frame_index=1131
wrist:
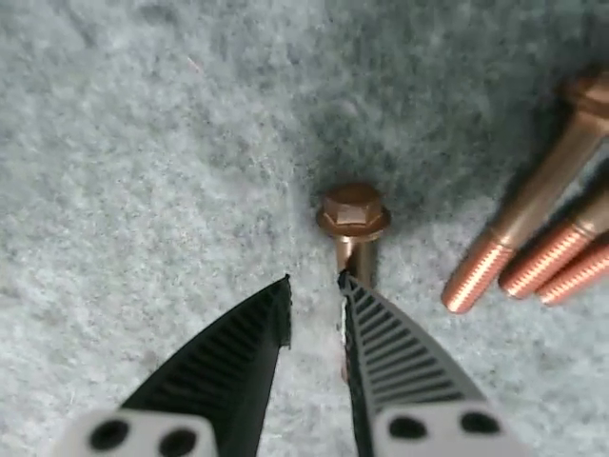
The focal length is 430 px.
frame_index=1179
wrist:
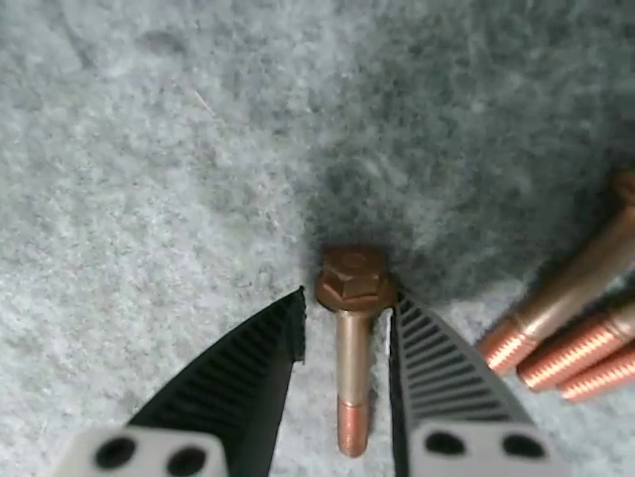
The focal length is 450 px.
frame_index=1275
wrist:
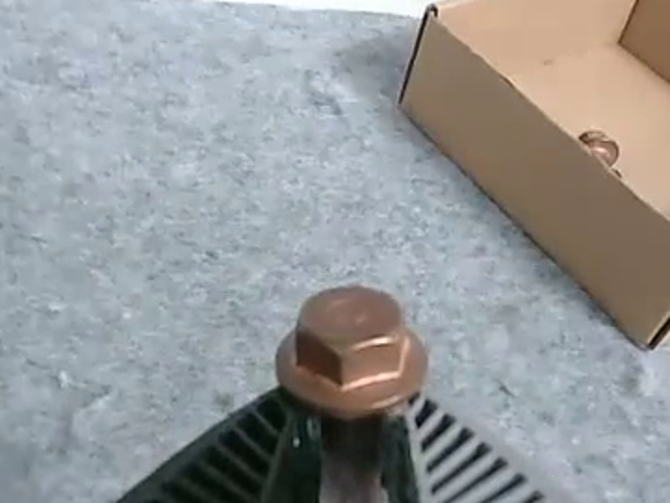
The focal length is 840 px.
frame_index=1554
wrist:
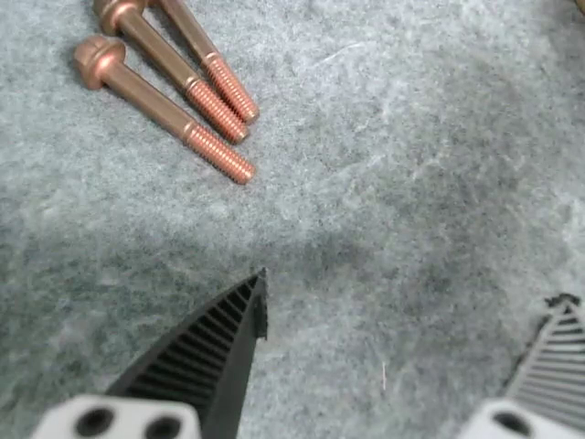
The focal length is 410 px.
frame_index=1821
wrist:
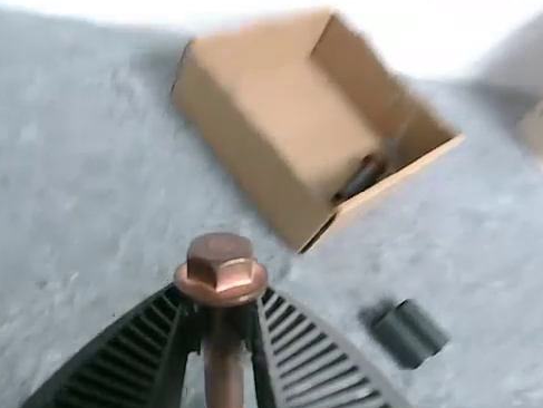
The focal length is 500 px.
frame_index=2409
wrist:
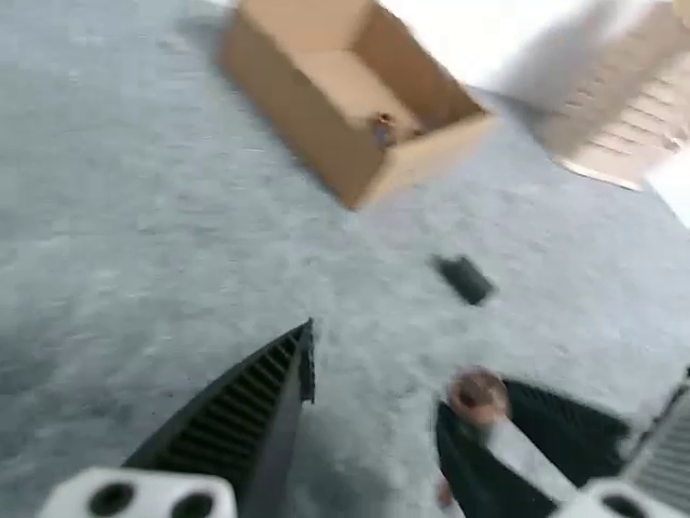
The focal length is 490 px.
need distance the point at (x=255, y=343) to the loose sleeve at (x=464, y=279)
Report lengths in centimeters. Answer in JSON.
{"estimate_cm": 14.8}
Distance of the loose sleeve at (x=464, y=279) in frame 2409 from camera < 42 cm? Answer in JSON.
{"estimate": true}
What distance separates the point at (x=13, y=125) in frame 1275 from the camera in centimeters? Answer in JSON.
{"estimate_cm": 32.1}
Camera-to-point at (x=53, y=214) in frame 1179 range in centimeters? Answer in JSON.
{"estimate_cm": 13.6}
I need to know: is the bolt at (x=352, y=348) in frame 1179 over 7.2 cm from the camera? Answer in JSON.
{"estimate": true}
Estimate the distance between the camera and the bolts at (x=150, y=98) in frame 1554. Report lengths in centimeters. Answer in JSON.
{"estimate_cm": 15.4}
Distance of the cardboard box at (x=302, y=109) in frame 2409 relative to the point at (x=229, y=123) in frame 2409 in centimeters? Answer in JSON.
{"estimate_cm": 4.9}
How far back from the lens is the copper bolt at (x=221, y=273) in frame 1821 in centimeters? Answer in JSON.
{"estimate_cm": 11.2}
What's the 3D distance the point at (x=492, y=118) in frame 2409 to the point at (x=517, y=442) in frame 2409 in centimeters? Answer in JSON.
{"estimate_cm": 24.4}
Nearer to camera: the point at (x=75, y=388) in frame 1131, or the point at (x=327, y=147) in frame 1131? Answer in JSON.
{"estimate": "point at (x=327, y=147) in frame 1131"}
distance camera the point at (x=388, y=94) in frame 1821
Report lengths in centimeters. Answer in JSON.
{"estimate_cm": 42.0}
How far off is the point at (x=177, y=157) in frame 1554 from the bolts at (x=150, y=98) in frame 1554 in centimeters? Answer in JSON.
{"estimate_cm": 2.4}
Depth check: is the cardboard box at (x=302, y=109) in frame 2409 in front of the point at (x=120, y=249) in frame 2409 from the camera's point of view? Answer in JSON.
{"estimate": false}
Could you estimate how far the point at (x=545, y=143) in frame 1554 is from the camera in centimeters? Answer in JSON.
{"estimate_cm": 21.4}
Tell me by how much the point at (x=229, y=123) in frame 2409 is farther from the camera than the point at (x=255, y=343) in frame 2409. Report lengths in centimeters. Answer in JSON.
{"estimate_cm": 8.8}
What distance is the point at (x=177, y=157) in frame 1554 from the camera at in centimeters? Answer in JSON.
{"estimate_cm": 15.9}
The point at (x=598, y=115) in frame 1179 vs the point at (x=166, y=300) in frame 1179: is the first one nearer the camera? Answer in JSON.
{"estimate": true}
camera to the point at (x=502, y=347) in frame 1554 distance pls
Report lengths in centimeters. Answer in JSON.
{"estimate_cm": 16.7}
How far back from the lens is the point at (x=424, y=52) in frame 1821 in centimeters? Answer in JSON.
{"estimate_cm": 50.5}
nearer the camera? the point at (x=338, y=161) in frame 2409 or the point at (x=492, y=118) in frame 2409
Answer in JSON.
{"estimate": "point at (x=338, y=161) in frame 2409"}
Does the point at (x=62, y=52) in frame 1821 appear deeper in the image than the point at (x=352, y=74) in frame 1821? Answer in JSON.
{"estimate": false}
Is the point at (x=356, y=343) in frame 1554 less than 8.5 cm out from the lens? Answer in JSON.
{"estimate": false}
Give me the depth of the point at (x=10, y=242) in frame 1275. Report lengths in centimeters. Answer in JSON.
{"estimate_cm": 28.2}
